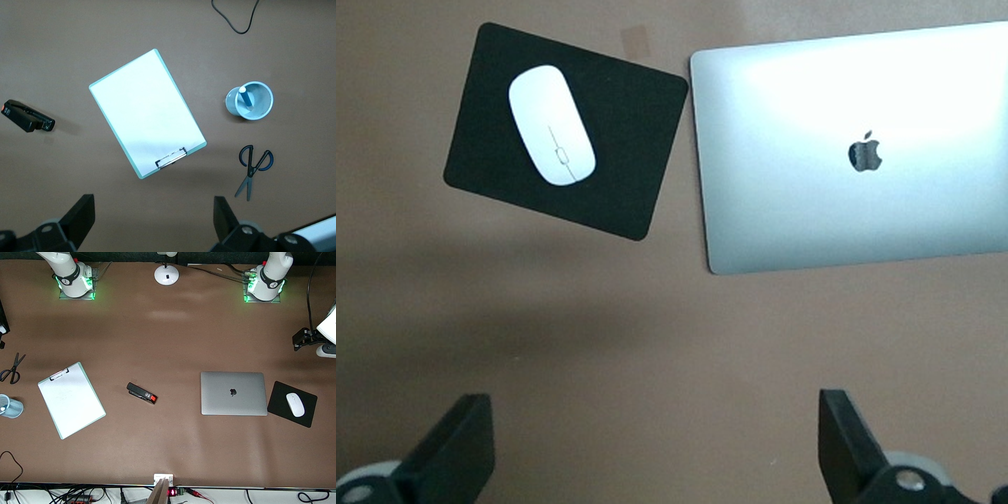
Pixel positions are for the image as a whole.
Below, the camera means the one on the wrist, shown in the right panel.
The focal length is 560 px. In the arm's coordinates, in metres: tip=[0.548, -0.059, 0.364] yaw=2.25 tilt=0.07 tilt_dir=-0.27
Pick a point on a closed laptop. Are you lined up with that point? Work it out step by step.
Closed laptop: pixel (864, 147)
Spot straight below the gripper: (704, 211)
Gap right in the picture ≈ 0.148 m
Gap up in the picture ≈ 0.058 m
Picture right, in the arm's axes = (cos(yaw), sin(yaw)) = (cos(2.25), sin(2.25)) = (-0.628, 0.778)
Picture up, in the arm's axes = (-sin(yaw), cos(yaw)) = (-0.778, -0.628)
Move = gap right · picture right + gap up · picture up = 0.148 · (-0.628, 0.778) + 0.058 · (-0.778, -0.628) = (-0.138, 0.079) m
New position = tip + move = (0.548, -0.059) + (-0.138, 0.079) = (0.410, 0.020) m
Length of the move = √((-0.138)² + 0.079²) = 0.159 m
Lined up (within 0.02 m)? 0.159 ≥ 0.02, so no
